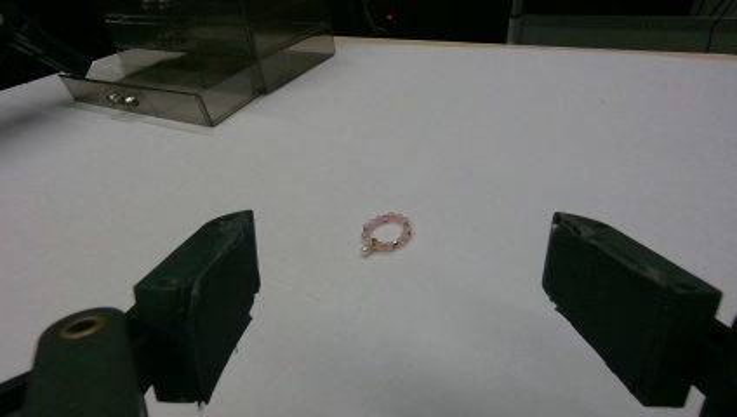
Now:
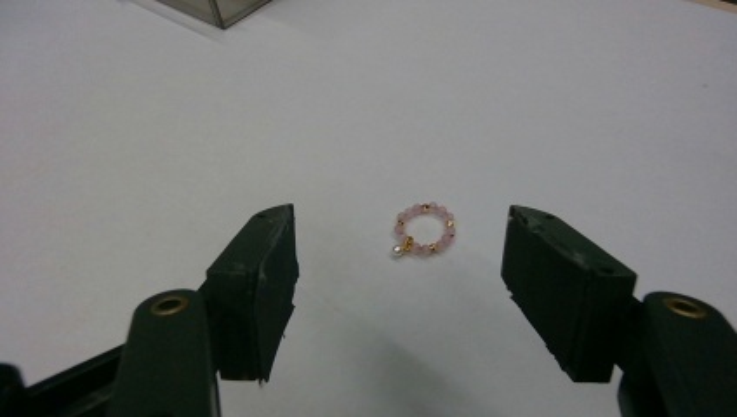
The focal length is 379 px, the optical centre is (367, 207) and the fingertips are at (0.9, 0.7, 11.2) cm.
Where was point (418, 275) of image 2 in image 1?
[384, 268]
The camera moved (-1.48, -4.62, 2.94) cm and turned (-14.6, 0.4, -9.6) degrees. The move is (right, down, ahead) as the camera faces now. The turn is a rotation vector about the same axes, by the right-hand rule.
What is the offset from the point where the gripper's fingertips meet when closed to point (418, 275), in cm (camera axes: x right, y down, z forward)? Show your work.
Match in image 1: (384, 268)
Lens distortion: small
With the camera's turn undone = (384, 268) rotated by (14.6, -0.4, 9.6) degrees = (379, 173)
Shift in y = 173 − 275 = -102 px
Pixels from centre = 173 − 207 = -34 px
Depth = (focal length × move down − pixels from centre × move ahead) / shift = (379 × (-4.62) − (-34) × 2.94) / (-102) = (-1750.98 − (-99.96)) / (-102) = -1651.02 / (-102) = 16.2 cm
Right of the camera = (x − centre x) × depth / focal length = (418 − 367) × 16.2 / 379 = 2.2 cm
Down from the camera = (y − centre y) × depth / focal length = (275 − 207) × 16.2 / 379 = 2.9 cm
Offset = (right, down, depth) − fingertips = (2.2, 2.9, 16.2) − (0.9, 0.7, 11.2) = (1.3, 2.2, 5.0) cm
Between the fingers? no
